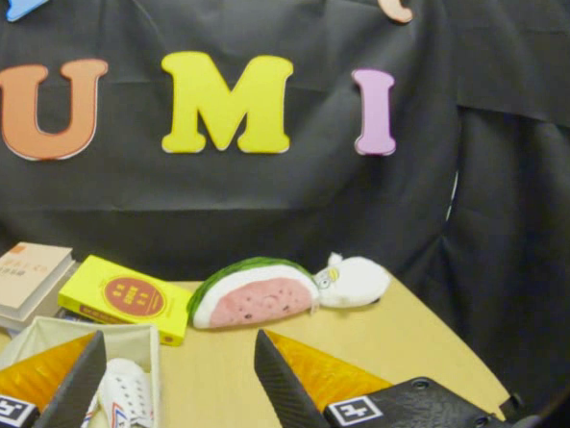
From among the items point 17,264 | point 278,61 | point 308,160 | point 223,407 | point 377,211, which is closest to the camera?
point 223,407

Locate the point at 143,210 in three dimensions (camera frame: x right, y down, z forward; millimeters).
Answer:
(-365, -10, 747)

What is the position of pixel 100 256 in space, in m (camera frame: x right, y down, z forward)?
(-0.500, 0.142, 0.740)

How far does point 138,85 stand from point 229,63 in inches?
9.56

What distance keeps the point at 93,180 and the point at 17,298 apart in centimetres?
41.2

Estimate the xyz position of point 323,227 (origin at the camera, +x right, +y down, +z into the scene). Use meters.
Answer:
(0.123, 0.048, 0.975)

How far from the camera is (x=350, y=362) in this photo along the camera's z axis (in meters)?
0.53

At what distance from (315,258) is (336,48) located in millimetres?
749

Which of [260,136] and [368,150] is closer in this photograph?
[260,136]

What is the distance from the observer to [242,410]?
393 millimetres

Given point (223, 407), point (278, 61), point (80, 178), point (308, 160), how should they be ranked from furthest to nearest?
1. point (308, 160)
2. point (278, 61)
3. point (80, 178)
4. point (223, 407)

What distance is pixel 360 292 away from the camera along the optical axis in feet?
2.25

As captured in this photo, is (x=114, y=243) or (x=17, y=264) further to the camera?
(x=114, y=243)

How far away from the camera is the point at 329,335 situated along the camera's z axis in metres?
0.60

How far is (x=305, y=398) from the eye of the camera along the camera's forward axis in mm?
86

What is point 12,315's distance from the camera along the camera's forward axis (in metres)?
0.35

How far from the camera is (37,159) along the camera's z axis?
1.947ft

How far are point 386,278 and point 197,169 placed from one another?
0.57 metres

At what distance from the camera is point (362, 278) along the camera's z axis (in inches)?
27.48

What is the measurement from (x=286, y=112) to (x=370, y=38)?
439 mm

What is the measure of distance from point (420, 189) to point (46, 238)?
4.043 ft

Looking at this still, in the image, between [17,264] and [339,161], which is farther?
[339,161]

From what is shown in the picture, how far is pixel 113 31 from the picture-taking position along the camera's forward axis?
0.57m
